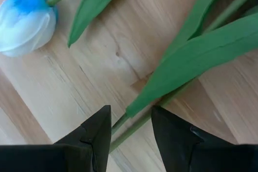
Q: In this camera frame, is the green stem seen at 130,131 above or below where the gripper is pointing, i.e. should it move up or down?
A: Down.
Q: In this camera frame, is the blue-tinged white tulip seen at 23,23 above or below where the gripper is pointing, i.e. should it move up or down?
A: Up.
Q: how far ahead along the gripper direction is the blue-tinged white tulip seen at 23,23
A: 0.008 m.
